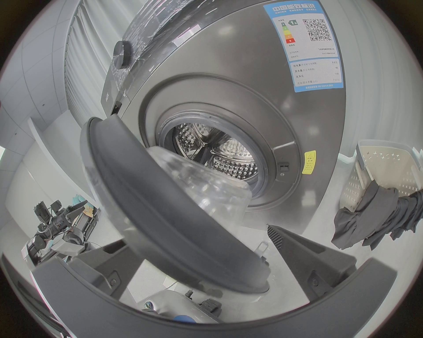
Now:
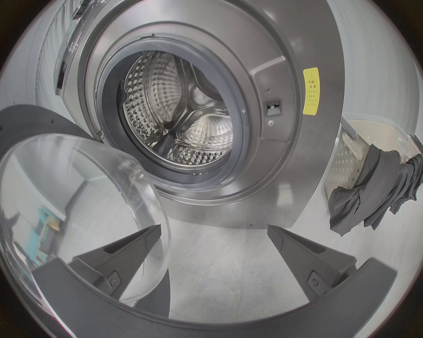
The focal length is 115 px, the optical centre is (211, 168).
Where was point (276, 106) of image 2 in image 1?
[286, 166]
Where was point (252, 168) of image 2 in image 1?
[269, 193]
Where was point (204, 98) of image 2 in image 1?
hidden
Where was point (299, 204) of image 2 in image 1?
[304, 218]
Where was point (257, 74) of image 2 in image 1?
[276, 150]
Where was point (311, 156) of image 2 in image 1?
[309, 193]
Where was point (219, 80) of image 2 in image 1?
[252, 151]
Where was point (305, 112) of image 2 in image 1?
[303, 172]
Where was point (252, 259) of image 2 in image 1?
[265, 255]
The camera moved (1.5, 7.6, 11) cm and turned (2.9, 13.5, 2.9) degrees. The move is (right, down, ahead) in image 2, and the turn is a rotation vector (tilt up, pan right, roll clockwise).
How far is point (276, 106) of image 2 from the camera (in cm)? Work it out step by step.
In image 1: (286, 166)
Lens distortion: too large to triangulate
Estimated depth ≈ 11.6 cm
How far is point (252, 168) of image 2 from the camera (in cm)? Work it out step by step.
In image 1: (269, 193)
Lens distortion: too large to triangulate
Estimated depth ≈ 19.9 cm
